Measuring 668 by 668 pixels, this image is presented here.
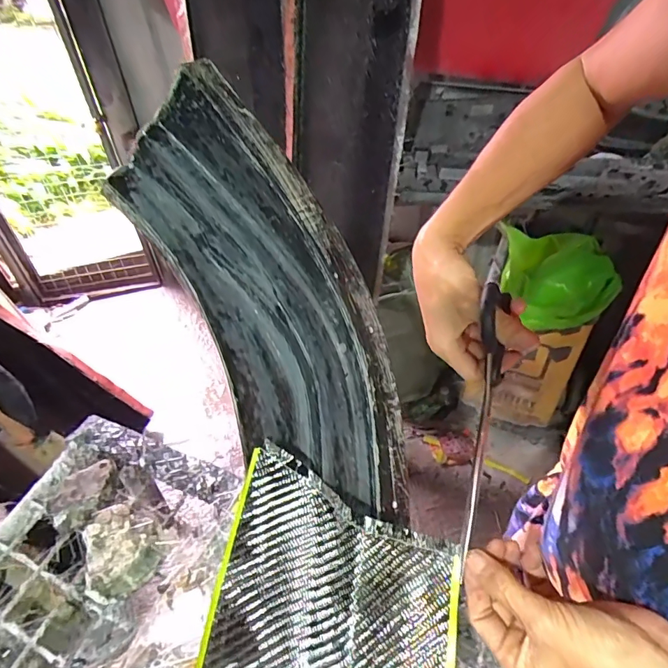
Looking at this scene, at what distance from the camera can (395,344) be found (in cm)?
149.5

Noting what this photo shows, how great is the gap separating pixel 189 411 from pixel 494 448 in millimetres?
1159

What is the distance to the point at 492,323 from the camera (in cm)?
35.3

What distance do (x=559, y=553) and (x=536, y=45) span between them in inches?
46.31

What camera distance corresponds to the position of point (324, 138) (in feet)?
3.543

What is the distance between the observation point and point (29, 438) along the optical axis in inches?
48.96

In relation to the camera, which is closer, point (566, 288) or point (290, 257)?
point (290, 257)

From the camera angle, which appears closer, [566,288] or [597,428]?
[597,428]

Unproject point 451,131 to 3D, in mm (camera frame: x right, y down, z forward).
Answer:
(284, -490, 1086)

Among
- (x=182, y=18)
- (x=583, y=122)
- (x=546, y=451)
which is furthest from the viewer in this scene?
(x=546, y=451)

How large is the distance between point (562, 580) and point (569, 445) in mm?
118

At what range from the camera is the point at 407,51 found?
2.917 feet

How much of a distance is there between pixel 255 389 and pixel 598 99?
1.268ft

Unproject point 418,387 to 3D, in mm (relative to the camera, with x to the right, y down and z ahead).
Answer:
(315, 198, 1670)

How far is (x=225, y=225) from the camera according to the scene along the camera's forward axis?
41.7cm

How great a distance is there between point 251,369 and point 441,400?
4.543 feet

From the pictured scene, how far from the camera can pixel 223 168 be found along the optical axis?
0.409 meters

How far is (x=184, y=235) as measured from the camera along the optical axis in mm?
441

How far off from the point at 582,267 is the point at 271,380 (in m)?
0.966

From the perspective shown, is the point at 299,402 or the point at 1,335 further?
the point at 1,335

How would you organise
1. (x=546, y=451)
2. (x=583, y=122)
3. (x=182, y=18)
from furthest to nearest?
(x=546, y=451)
(x=182, y=18)
(x=583, y=122)

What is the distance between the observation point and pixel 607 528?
312mm

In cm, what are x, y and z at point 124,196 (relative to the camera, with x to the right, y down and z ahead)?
(-19.9, -13.0, 42.7)
